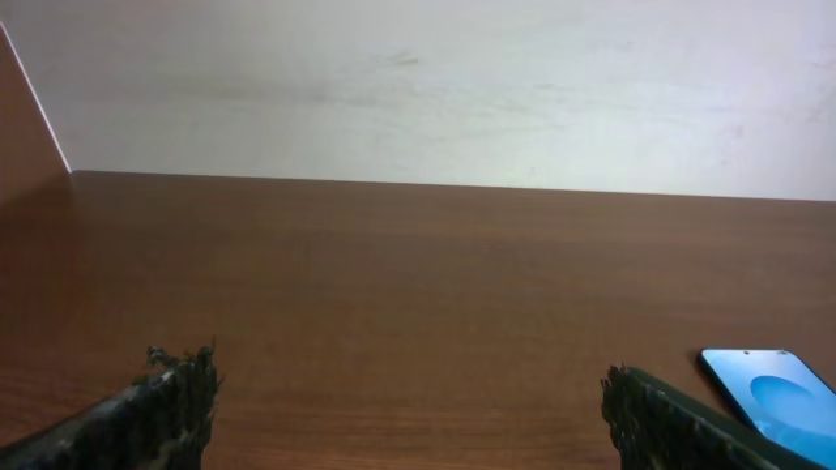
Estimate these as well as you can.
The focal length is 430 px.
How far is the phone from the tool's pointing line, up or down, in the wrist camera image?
Down by 16.1 cm.
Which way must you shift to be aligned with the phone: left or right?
Right.
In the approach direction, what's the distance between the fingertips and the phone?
Around 14.6 cm.
